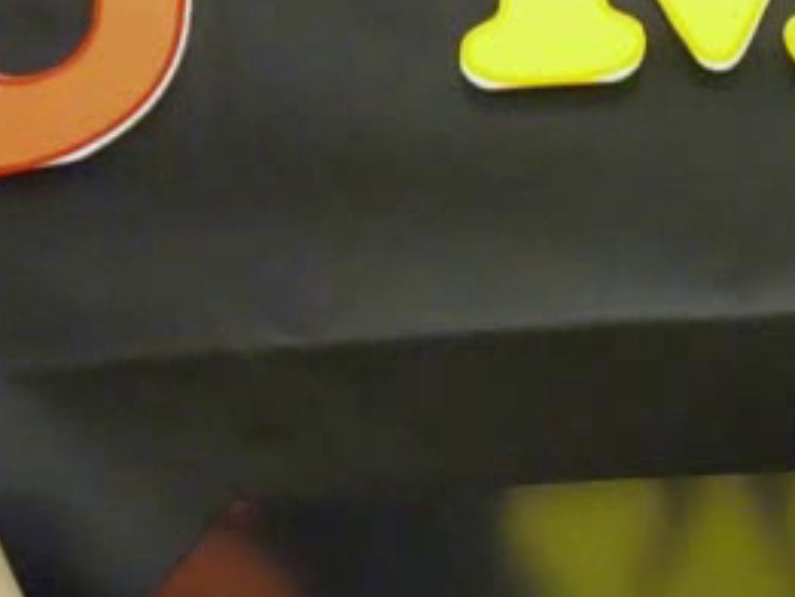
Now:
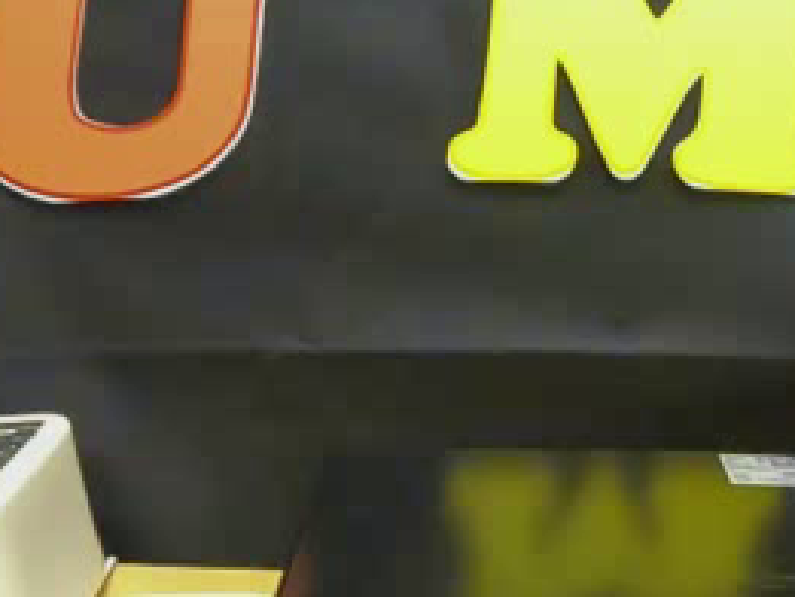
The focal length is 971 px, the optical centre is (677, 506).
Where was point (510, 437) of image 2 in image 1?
[588, 460]
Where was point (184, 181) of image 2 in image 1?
[113, 132]
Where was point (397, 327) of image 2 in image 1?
[414, 302]
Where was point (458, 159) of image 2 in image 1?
[477, 62]
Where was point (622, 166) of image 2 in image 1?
[713, 52]
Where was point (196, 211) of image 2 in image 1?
[136, 172]
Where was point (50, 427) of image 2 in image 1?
out of view
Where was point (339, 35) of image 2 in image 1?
out of view
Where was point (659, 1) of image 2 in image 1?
out of view
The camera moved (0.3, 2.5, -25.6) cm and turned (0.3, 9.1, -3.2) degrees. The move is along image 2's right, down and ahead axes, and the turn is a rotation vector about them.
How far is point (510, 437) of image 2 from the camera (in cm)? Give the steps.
Match in image 1: (588, 460)
Lens distortion: too large to triangulate
Estimated depth ≈ 81.8 cm
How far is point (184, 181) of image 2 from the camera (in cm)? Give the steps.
Match in image 1: (113, 132)
Lens distortion: too large to triangulate
Estimated depth ≈ 67.5 cm
